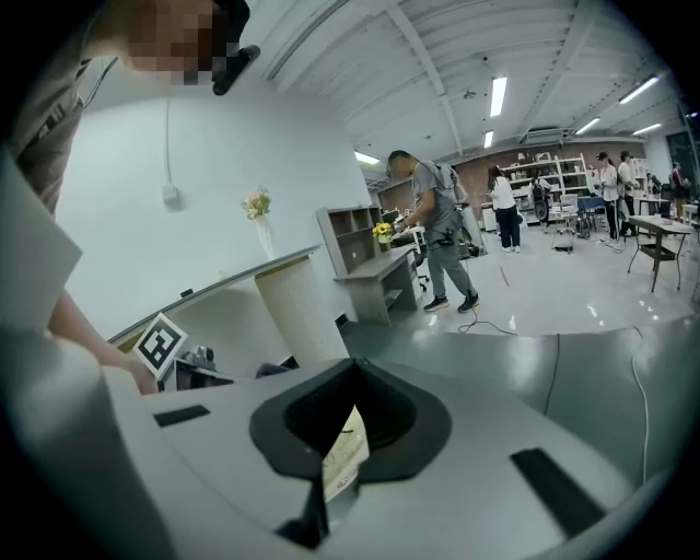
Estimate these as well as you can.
How far do you reckon the person located at x=439, y=230 is from point x=326, y=154, in centimetres? Answer: 133 centimeters.
What distance is the person located at x=439, y=230 from the camera at, in centimetres? Answer: 130 centimeters.
is point x=206, y=210 further away than 130 centimeters from cam Answer: No.
Tell me the distance from the viewpoint to point x=488, y=294. Give it in centimetres. Answer: 159 centimeters.
Distance between point x=443, y=326 and point x=446, y=289 please
Give it in centimetres. Answer: 80 centimeters.
